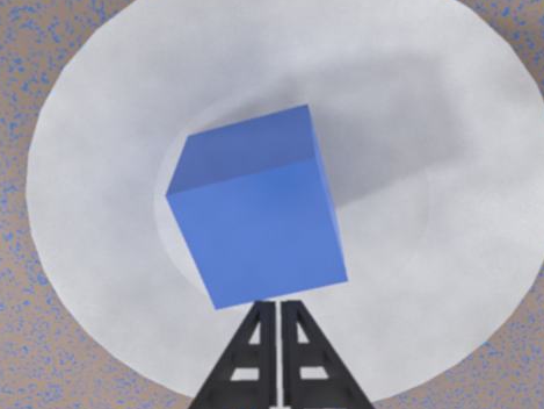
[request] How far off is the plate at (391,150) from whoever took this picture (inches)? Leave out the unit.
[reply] 8.0
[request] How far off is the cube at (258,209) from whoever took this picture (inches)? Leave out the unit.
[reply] 6.4
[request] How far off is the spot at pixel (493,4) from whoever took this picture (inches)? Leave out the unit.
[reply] 7.1
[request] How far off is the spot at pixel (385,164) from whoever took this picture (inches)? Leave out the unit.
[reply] 8.1
